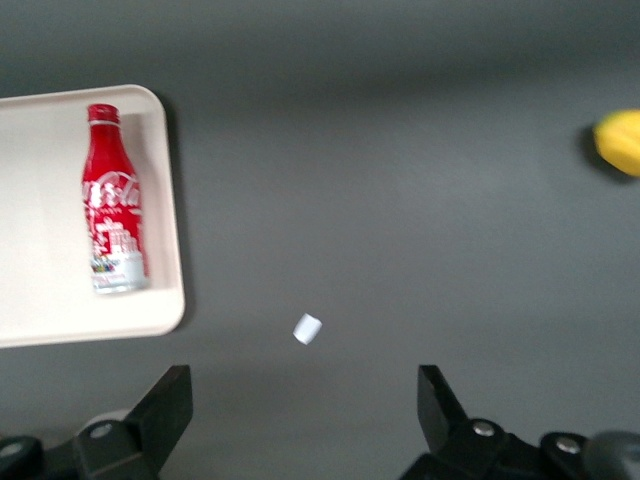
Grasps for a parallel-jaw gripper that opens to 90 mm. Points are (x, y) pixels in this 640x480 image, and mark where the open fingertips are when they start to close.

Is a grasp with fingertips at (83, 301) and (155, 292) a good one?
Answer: No

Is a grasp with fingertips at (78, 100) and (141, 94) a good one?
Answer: No

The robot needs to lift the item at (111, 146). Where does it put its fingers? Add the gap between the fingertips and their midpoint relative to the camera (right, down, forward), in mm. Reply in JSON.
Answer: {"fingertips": [[79, 197], [157, 194]], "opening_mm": 87, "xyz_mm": [-222, -48, 413]}

